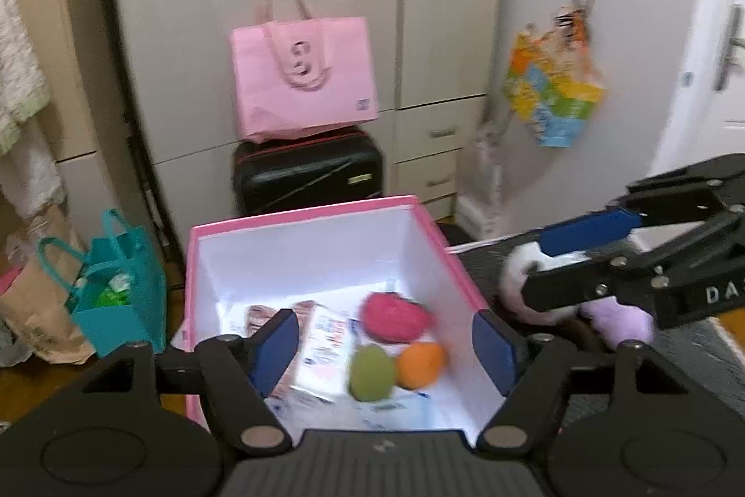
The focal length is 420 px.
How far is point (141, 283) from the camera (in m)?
0.861
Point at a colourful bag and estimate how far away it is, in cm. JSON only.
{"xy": [133, 324], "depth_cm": 78.5}
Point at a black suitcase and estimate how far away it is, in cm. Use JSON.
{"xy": [337, 167], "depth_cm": 93.3}
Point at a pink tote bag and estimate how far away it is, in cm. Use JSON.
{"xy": [303, 76], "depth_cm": 88.1}
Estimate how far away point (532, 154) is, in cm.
119.4
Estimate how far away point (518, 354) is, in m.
0.105
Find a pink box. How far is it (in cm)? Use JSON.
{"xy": [337, 254], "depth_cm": 39.8}
